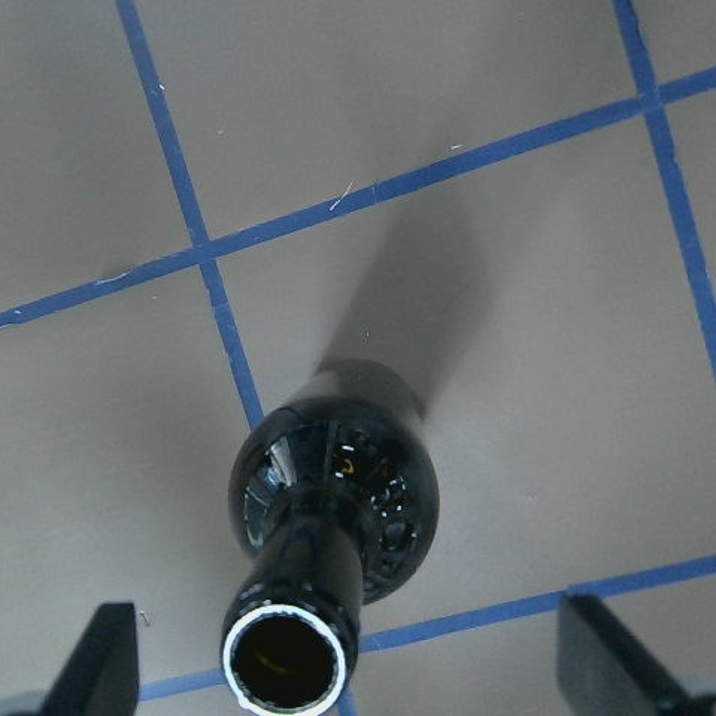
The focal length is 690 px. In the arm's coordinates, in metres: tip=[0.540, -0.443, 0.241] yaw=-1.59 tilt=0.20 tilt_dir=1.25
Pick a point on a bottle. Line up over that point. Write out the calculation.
Bottle: pixel (331, 516)
Where the gripper would land: (346, 603)
Gap right in the image ~ -0.010 m
Gap up in the image ~ 0.009 m
Image right, in the arm's axes = (cos(yaw), sin(yaw)) = (cos(-1.59), sin(-1.59)) = (-0.019, -1.000)
Image up, in the arm's axes = (-sin(yaw), cos(yaw)) = (1.000, -0.019)
Move = gap right * image right + gap up * image up = -0.010 * (-0.019, -1.000) + 0.009 * (1.000, -0.019) = (0.009, 0.010) m
Goal = tip + move = (0.540, -0.443) + (0.009, 0.010) = (0.549, -0.433) m
Distance to move = sqrt(0.009**2 + 0.010**2) = 0.013 m
Already lined up (within 0.02 m)? 0.013 < 0.02, so yes
